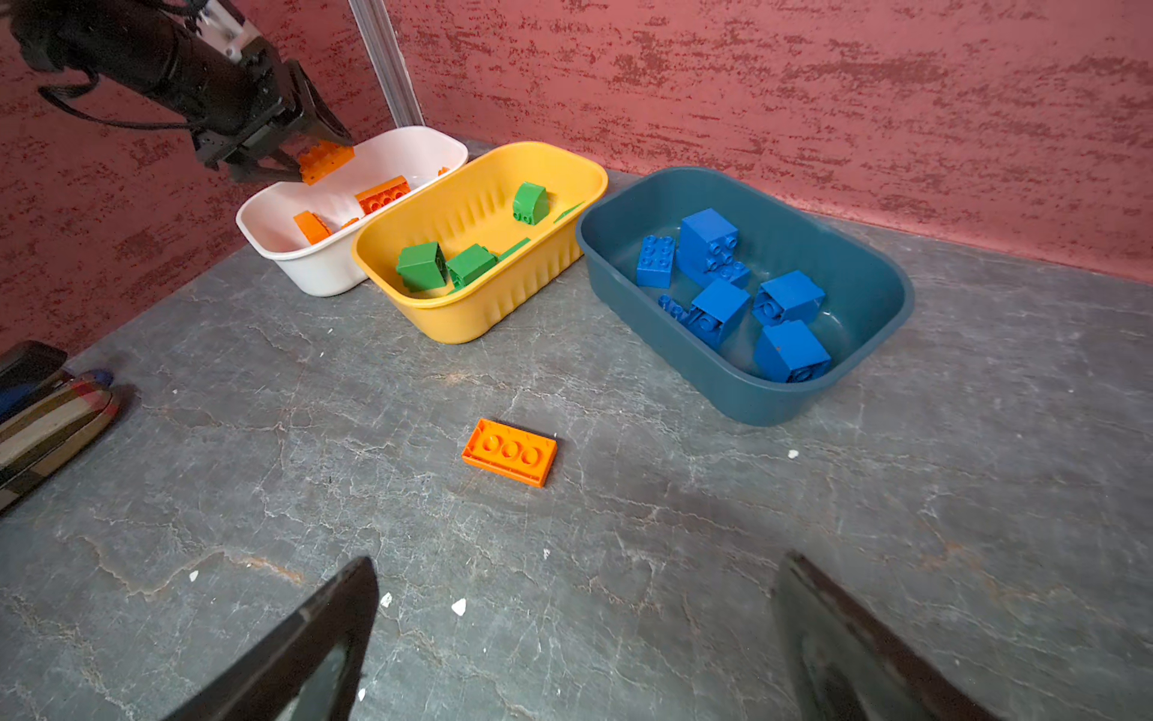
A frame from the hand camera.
If the column index for the orange lego at (518, 454) were accidentally copied from the blue lego at (790, 354), would it be too small or too large, with columns numbered left to right?
Answer:
too large
If a torch held at the camera lights two identical objects, which ends up lit more strongly, the green lego at (530, 203) or the blue lego at (790, 354)?
Answer:
the blue lego
After a 180-degree roll of the camera about its lens axis, is the orange lego at (518, 454) pictured to the right or left of the blue lego at (790, 354)?
Answer:
right
